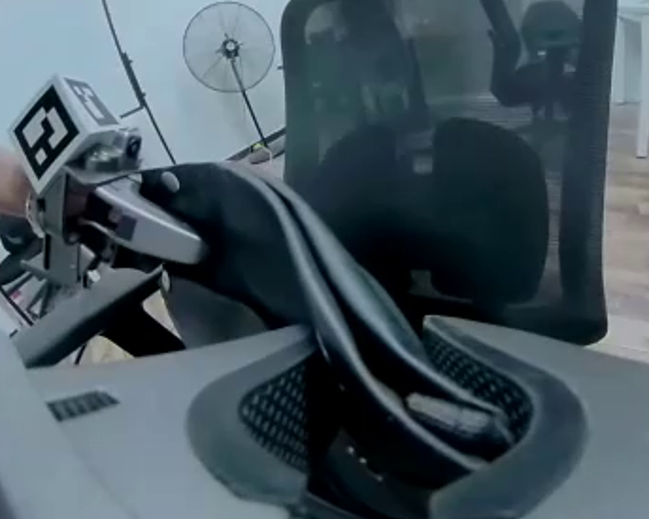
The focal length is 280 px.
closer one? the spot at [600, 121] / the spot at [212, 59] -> spot at [600, 121]
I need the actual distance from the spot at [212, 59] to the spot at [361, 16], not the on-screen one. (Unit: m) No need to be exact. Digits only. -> 2.5
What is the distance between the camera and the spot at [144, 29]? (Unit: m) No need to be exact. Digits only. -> 1.9
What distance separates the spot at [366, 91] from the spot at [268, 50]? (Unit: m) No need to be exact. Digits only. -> 2.5
